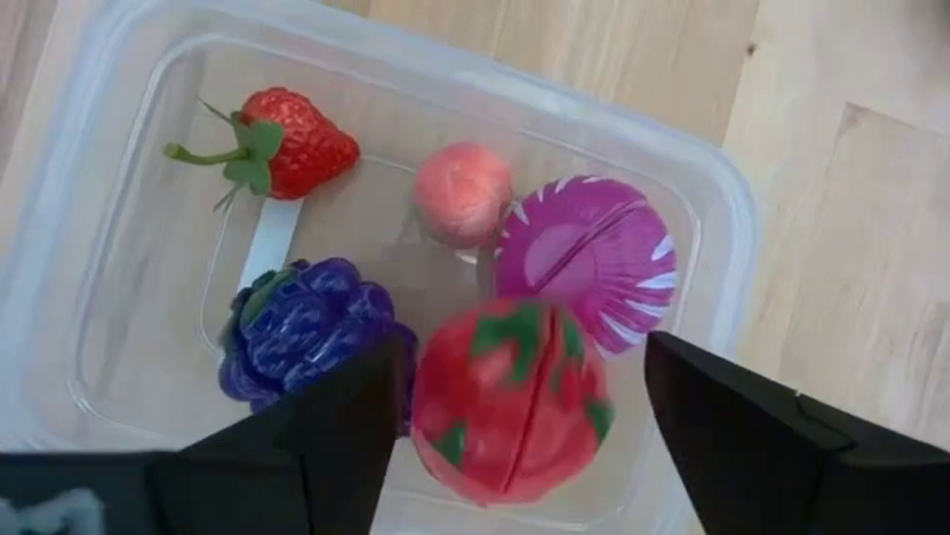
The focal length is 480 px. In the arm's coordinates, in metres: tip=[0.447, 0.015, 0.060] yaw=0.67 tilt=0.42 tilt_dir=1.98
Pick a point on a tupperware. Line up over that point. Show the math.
Tupperware: at (129, 262)
Going straight down, the gripper lands at: (524, 352)
Offset right in the picture ~ -0.117 m
Offset up in the picture ~ 0.023 m
Picture right, in the arm's axes = (cos(yaw), sin(yaw)) = (cos(0.67), sin(0.67)) = (0.784, 0.621)
Picture up, in the arm's axes = (-sin(yaw), cos(yaw)) = (-0.621, 0.784)
Move = offset right * picture right + offset up * picture up = -0.117 * (0.784, 0.621) + 0.023 * (-0.621, 0.784) = (-0.106, -0.055) m
Target = tip + move = (0.447, 0.015) + (-0.106, -0.055) = (0.341, -0.040) m
Length of the move = sqrt((-0.106)**2 + (-0.055)**2) = 0.119 m
Lined up already (within 0.02 m)? 0.119 >= 0.02, so no
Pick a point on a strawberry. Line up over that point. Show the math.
Strawberry: at (294, 150)
Going straight down, the gripper lands at: (524, 352)
Offset right in the picture ~ -0.059 m
Offset up in the picture ~ 0.053 m
Picture right, in the arm's axes = (cos(yaw), sin(yaw)) = (cos(0.67), sin(0.67)) = (0.784, 0.621)
Picture up, in the arm's axes = (-sin(yaw), cos(yaw)) = (-0.621, 0.784)
Move = offset right * picture right + offset up * picture up = -0.059 * (0.784, 0.621) + 0.053 * (-0.621, 0.784) = (-0.079, 0.005) m
Target = tip + move = (0.447, 0.015) + (-0.079, 0.005) = (0.368, 0.020) m
Length of the move = sqrt((-0.079)**2 + 0.005**2) = 0.079 m
Lined up already (within 0.02 m)? 0.079 >= 0.02, so no
